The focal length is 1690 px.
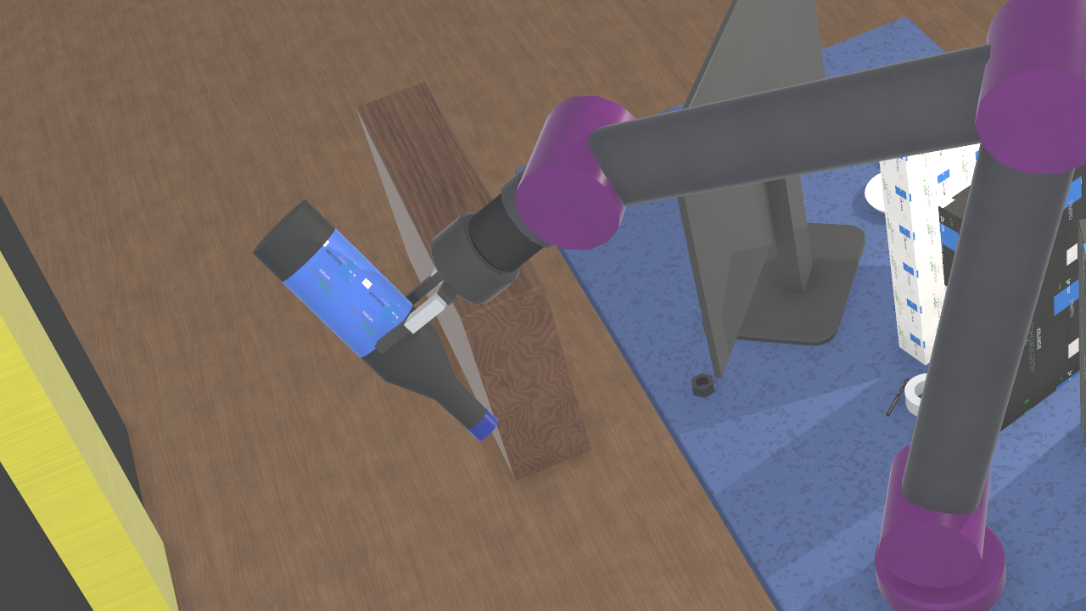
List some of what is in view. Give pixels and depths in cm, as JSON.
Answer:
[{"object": "nut", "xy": [702, 381], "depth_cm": 204.4}, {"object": "bottle", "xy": [366, 311], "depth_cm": 167.5}]

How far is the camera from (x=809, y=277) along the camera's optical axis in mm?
2135

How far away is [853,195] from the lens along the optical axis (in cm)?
225.1

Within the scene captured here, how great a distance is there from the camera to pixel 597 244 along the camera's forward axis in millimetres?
1575

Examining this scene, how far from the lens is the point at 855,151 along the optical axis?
1394 millimetres

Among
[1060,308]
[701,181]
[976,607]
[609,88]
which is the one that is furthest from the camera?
[609,88]

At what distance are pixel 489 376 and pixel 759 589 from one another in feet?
1.870

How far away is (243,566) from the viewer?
3.014 m

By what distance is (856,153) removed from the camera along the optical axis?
1.395 metres

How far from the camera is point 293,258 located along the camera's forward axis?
1656 millimetres

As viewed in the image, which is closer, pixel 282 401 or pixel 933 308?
pixel 933 308

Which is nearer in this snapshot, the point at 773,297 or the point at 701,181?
the point at 701,181

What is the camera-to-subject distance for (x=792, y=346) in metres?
2.063

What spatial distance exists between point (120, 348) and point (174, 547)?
2.056 ft

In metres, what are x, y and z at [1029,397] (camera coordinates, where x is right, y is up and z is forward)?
(0.545, -0.103, 1.893)

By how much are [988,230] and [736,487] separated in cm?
60.6

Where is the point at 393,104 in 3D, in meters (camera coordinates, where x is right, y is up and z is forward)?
(-0.290, 0.389, 3.280)

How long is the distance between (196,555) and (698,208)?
1.600 meters
